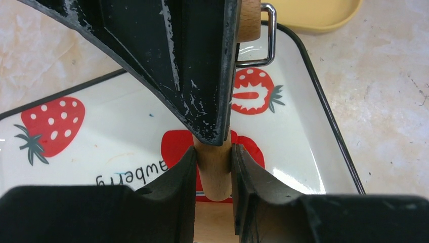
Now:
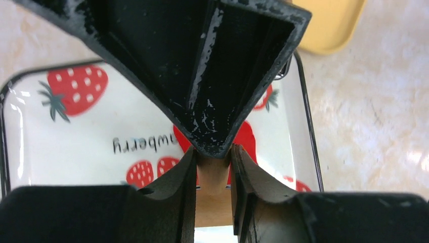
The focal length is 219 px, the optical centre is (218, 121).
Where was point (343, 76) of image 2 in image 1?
[363, 52]
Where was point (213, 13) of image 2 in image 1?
moved
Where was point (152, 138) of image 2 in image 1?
[139, 170]
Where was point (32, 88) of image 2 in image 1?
[9, 133]
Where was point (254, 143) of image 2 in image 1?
[262, 158]
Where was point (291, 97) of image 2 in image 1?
[299, 91]
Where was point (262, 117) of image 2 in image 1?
[267, 121]
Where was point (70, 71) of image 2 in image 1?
[43, 107]
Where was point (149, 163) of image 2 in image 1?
hidden
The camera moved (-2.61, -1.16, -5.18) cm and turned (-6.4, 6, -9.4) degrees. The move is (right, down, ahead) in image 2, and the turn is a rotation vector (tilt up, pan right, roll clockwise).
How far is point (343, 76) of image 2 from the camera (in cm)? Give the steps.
In image 1: (363, 52)
Lens distortion: small
Corrected for the turn = (363, 52) rotated by (6.4, -6, 9.4) degrees = (347, 52)
Shift in y = 52 - 76 = -24 px
Pixels from centre = 52 - 121 = -69 px
Depth = (focal length * move down - pixels from centre * move ahead) / shift = (219 * (-1.16) - (-69) * (-5.18)) / (-24) = (-254.04 - 357.42) / (-24) = -611.46 / (-24) = 25.5 cm
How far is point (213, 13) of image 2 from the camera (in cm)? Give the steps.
In image 1: it moved, so can't triangulate
Depth by eye ~ 6.2 cm
